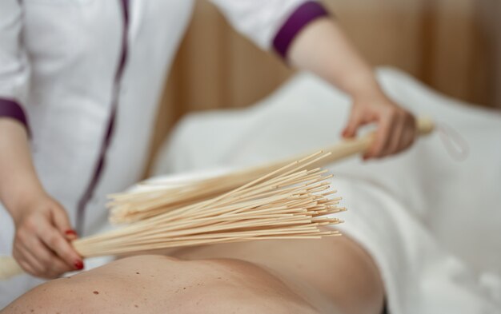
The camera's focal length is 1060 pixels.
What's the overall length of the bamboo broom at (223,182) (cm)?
~46.0 cm
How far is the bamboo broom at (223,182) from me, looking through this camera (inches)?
~59.2 in
